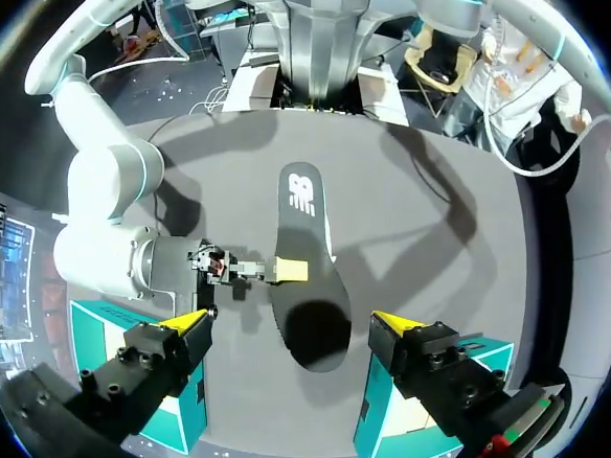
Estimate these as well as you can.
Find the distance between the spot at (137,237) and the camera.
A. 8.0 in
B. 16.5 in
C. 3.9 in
A
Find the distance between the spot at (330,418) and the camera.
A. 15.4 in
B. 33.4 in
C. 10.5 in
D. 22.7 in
A
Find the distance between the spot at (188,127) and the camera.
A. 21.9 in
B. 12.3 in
A
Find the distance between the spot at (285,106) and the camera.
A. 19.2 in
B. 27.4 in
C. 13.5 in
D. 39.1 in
D
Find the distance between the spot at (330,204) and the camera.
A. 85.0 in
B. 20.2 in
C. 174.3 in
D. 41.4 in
B
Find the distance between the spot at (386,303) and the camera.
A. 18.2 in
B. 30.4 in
A
